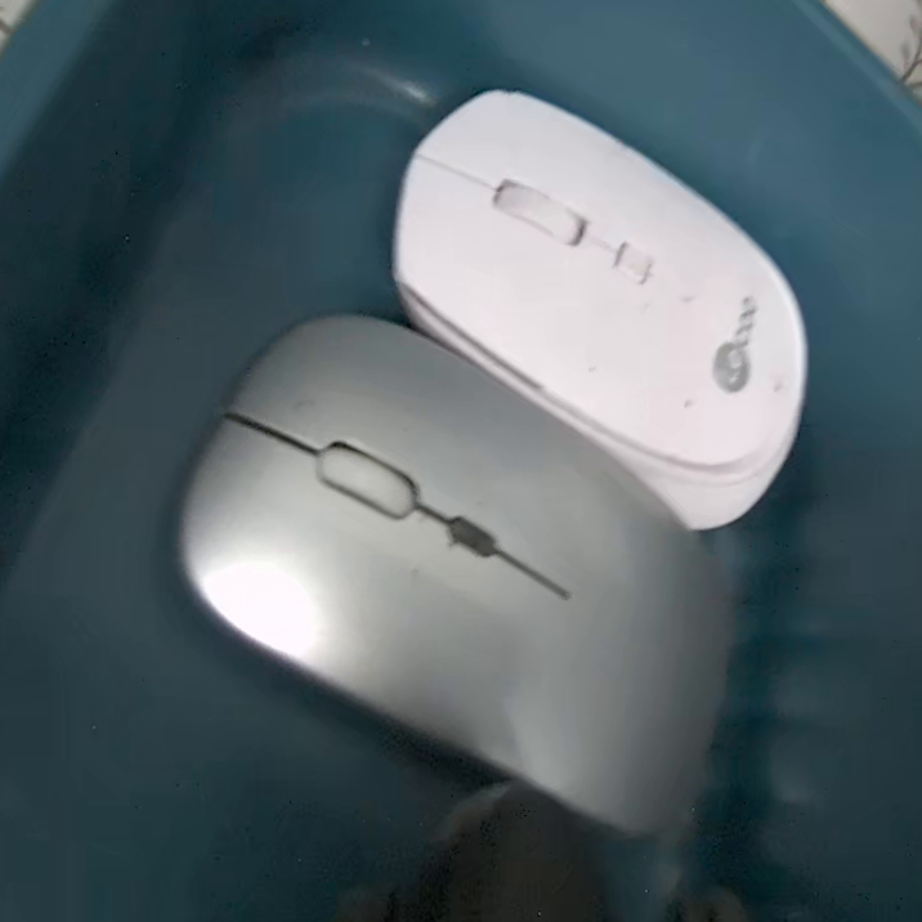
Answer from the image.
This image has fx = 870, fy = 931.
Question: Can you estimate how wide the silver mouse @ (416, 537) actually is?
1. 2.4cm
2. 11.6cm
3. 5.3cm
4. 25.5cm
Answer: 3

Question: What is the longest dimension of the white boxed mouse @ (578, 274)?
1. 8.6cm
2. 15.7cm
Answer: 1

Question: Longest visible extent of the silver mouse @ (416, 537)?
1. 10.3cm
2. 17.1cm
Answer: 1

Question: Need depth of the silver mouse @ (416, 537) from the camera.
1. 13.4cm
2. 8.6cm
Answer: 1

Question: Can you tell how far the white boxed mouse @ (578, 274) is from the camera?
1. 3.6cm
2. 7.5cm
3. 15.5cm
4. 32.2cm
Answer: 3

